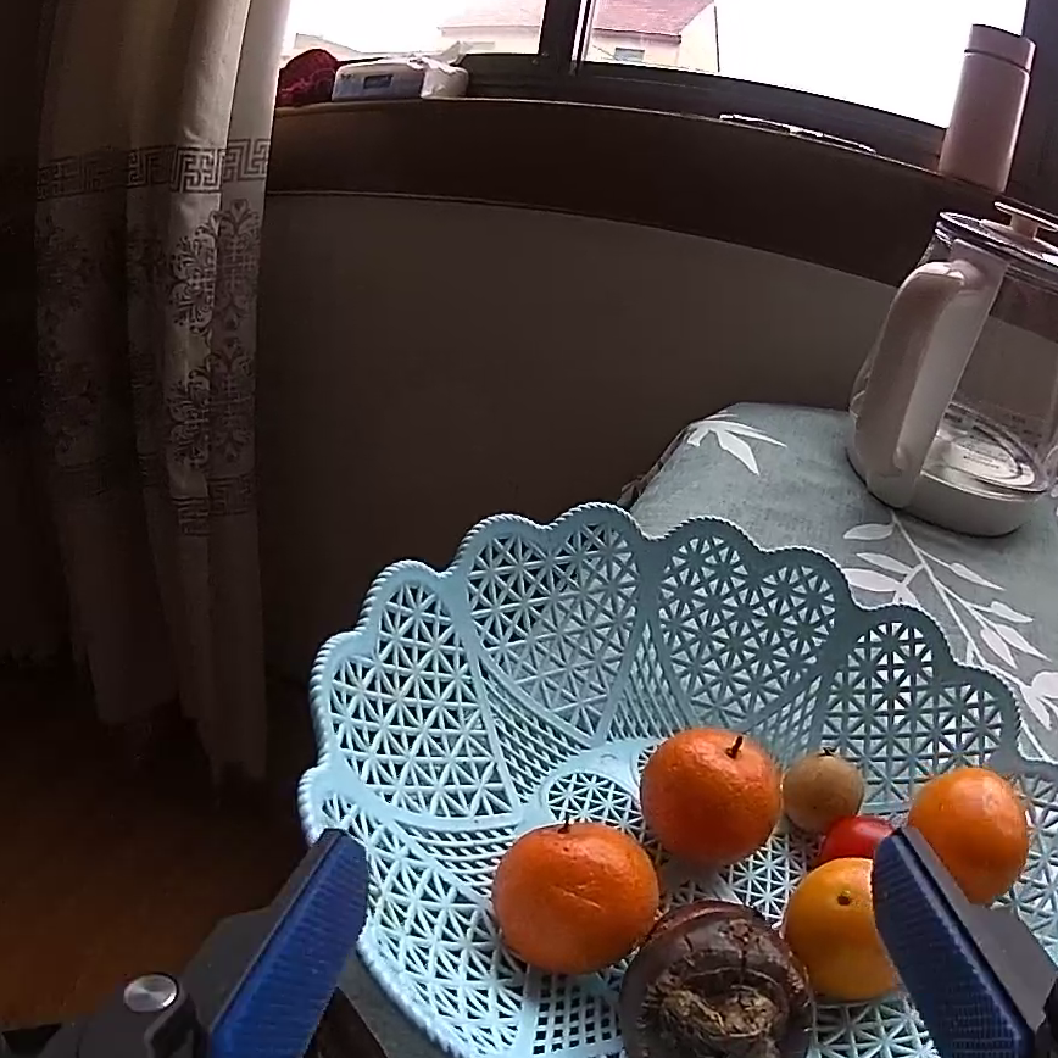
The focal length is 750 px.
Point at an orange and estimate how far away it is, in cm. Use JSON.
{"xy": [577, 901], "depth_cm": 16.0}
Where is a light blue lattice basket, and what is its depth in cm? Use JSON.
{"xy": [502, 692], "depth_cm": 23.3}
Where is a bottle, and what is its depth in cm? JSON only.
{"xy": [984, 126], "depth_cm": 48.2}
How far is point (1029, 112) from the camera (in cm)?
54.4
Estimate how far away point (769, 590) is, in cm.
27.0
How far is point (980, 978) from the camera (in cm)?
7.6
